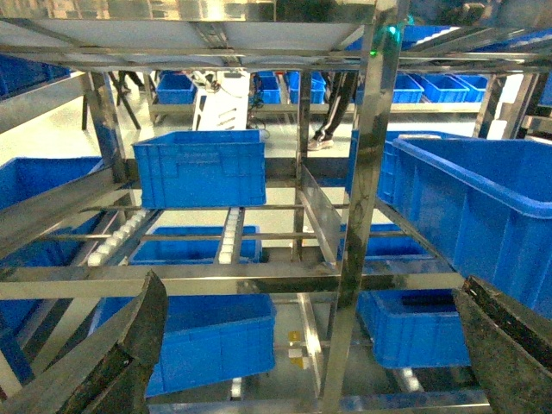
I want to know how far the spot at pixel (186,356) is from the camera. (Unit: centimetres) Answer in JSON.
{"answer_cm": 80.4}

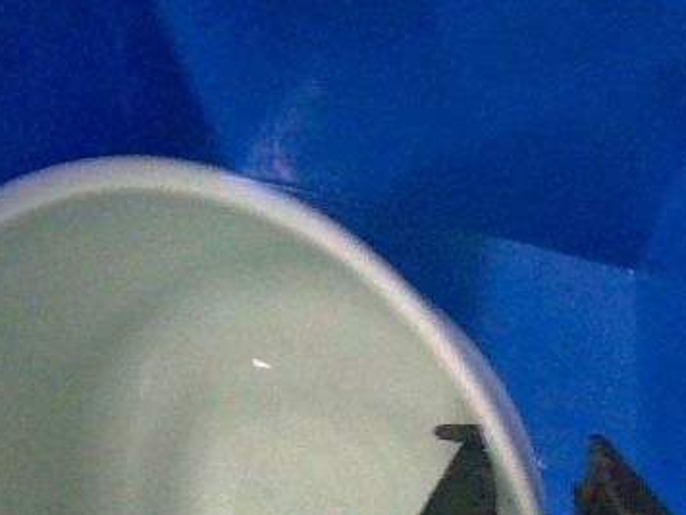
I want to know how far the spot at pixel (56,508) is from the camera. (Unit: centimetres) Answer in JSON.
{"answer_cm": 14.3}

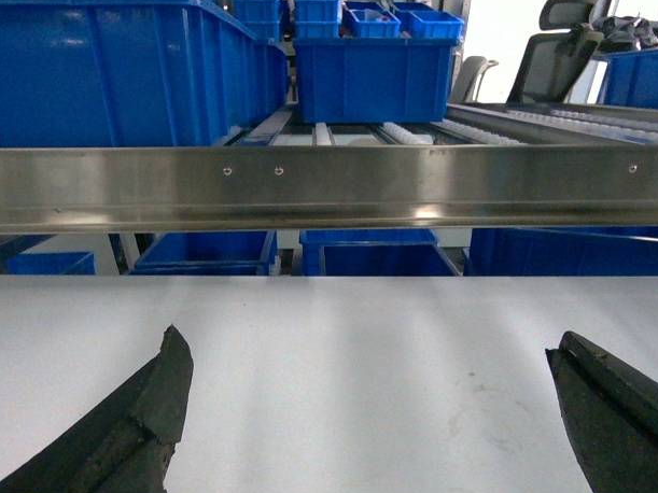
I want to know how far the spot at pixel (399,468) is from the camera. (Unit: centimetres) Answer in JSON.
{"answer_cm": 34.6}

